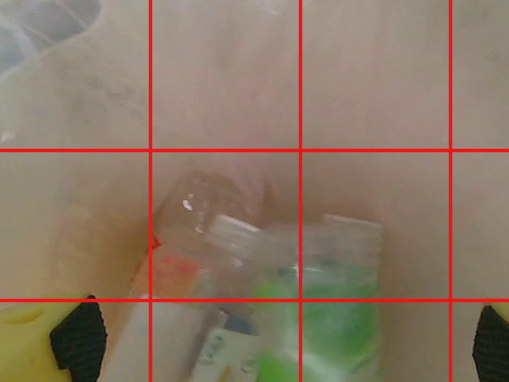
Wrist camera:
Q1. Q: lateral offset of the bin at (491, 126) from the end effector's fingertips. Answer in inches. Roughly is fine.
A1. right by 3 inches

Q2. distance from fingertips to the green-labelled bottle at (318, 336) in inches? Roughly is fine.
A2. 6 inches

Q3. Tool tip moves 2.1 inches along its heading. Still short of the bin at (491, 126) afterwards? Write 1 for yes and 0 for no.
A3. 1

